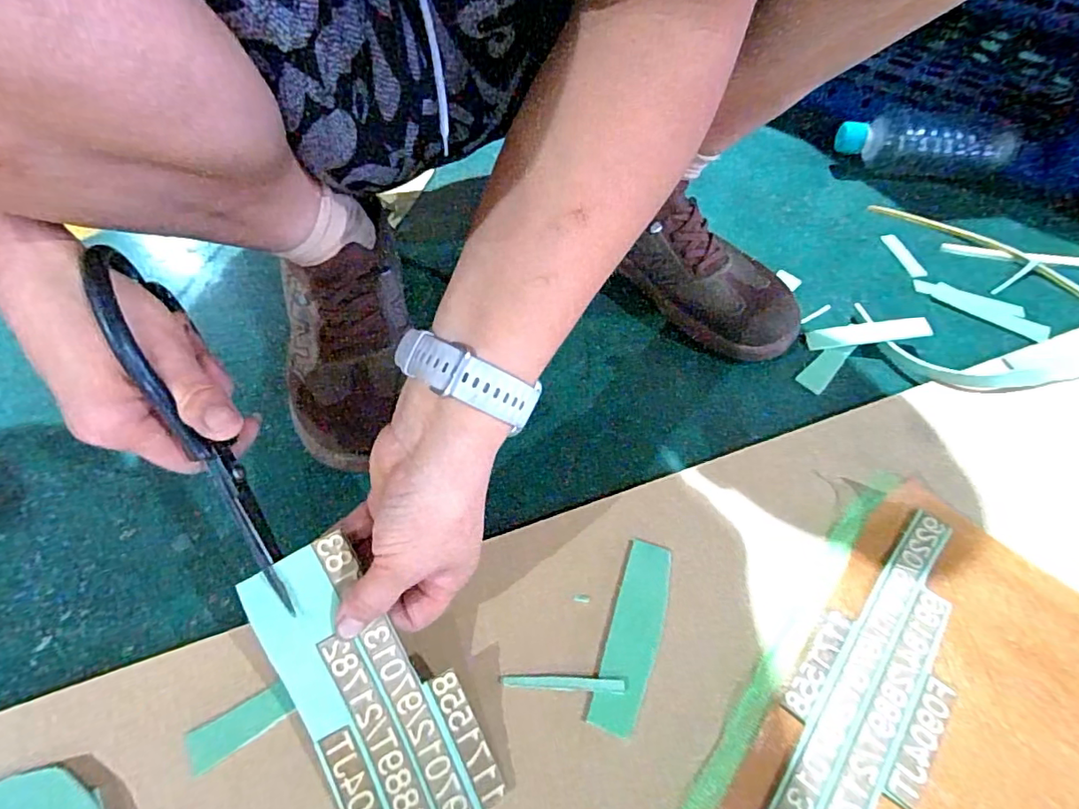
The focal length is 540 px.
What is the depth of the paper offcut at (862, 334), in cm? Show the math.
Opposite edges: (806, 341), (929, 325)
Actual size: about 10.5 cm
Apparent size = sqrt((929 - 806)^2 + (341 - 325)^2) = 124 px
Distance = focal length * actual size / apparent size = 540 * 10.5 / 124 = 45.7 cm
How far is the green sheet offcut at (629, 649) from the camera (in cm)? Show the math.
Opposite edges: (656, 544), (608, 733)
Actual size: about 11.4 cm
Apparent size = sqrt((656 - 608)^2 + (733 - 544)^2) = 195 px
Distance = focal length * actual size / apparent size = 540 * 11.4 / 195 = 31.6 cm
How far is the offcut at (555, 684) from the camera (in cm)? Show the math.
Opposite edges: (500, 679), (626, 687)
Actual size: about 7.0 cm
Apparent size = sqrt((626 - 500)^2 + (687 - 679)^2) = 126 px
Distance = focal length * actual size / apparent size = 540 * 7.0 / 126 = 30.0 cm
